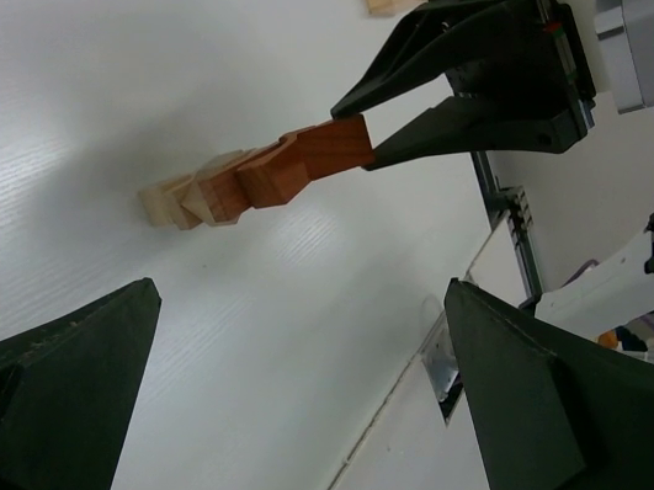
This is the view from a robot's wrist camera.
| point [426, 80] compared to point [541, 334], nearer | point [541, 334] |
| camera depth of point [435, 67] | 0.250 metres |
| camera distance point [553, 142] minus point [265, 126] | -0.218 metres |
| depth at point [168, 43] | 0.377 metres |
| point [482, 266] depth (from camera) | 0.821 metres |
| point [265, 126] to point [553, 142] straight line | 0.284 metres |
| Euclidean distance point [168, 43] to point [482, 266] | 0.623 metres |
